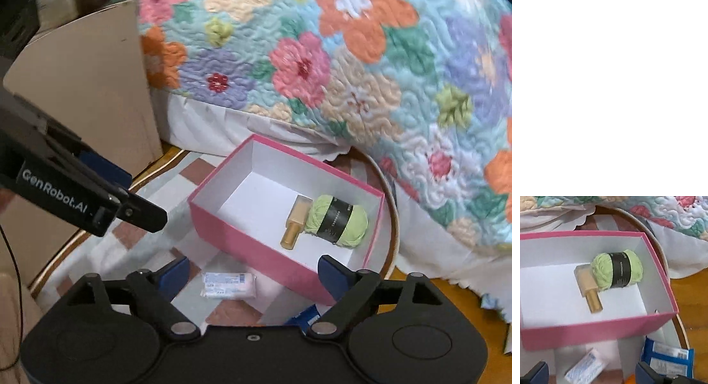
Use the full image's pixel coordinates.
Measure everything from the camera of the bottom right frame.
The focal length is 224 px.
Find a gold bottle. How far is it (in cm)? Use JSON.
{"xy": [590, 293], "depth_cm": 45.3}
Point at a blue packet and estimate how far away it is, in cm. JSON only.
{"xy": [668, 358], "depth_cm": 43.4}
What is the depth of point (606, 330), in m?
0.377
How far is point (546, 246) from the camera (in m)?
0.431
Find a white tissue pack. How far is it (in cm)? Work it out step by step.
Position in the image: (586, 369)
Endpoints: (578, 361), (594, 379)
Apparent size = sqrt((594 - 578)^2 + (379 - 361)^2) = 24 px
Real size: about 4.2 cm
Distance from the camera = focal length * real size / apparent size = 224 * 4.2 / 24 = 39.2 cm
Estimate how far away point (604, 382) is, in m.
0.403
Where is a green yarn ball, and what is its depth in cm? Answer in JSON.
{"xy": [617, 269], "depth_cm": 44.5}
